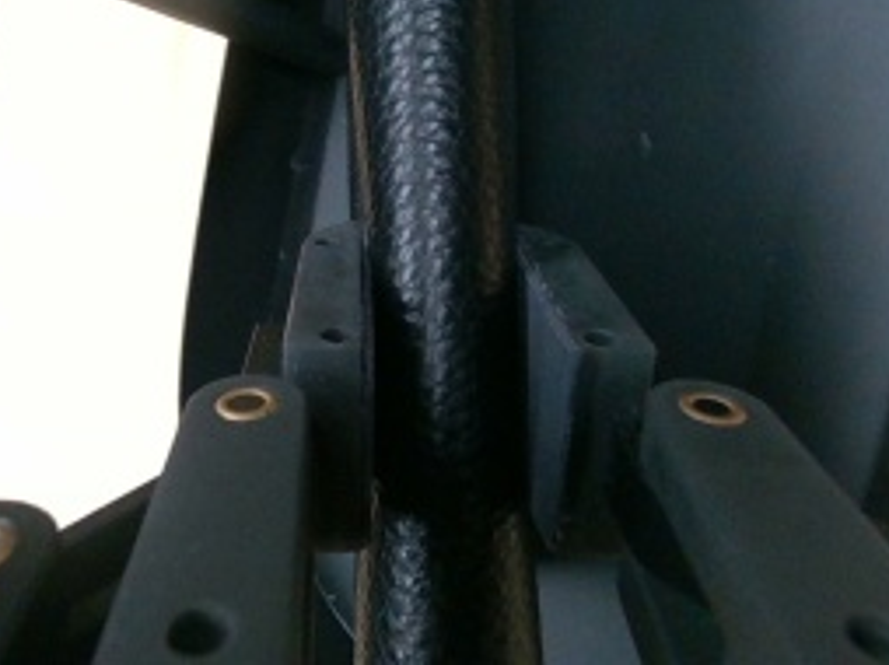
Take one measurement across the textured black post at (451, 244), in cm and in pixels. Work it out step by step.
Physical size ≈ 1.8 cm
Edge pixels: (368, 246), (511, 243)
Apparent size = √((511 − 368)² + (246 − 243)²) = 143 px
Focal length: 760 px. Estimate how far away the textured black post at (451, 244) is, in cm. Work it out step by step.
Depth = focal length × physical size ÷ apparent size = 760 × 1.8 ÷ 143 = 9.6 cm
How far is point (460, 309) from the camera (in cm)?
9.3
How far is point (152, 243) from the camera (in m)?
0.256
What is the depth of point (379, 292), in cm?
9.7
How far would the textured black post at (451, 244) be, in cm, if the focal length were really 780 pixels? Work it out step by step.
Depth = focal length × physical size ÷ apparent size = 780 × 1.8 ÷ 143 = 9.8 cm
